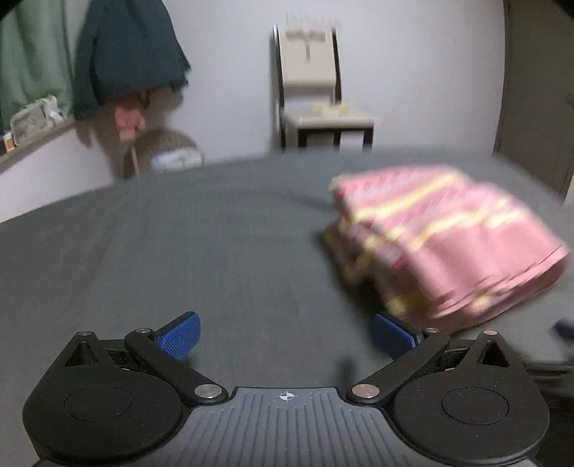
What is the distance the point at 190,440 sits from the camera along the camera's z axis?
40 mm

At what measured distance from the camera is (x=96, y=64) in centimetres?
74.6

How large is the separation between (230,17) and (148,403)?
5.446ft

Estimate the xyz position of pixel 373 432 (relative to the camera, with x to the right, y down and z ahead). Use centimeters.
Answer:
(1.8, 4.1, 4.4)

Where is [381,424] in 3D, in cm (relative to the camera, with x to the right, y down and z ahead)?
(2.1, 4.0, 4.6)

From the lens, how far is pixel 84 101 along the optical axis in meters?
0.82

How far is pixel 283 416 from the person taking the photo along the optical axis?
1.99 inches

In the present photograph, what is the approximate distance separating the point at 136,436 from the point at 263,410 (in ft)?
0.10

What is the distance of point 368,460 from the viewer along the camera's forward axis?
0.118ft

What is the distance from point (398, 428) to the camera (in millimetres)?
44

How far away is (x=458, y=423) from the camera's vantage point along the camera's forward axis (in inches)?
1.54

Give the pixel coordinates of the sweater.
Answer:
(448, 244)

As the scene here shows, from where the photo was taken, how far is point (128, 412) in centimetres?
4.3

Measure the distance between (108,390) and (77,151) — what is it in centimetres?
145.9

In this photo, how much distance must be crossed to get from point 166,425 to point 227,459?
16mm
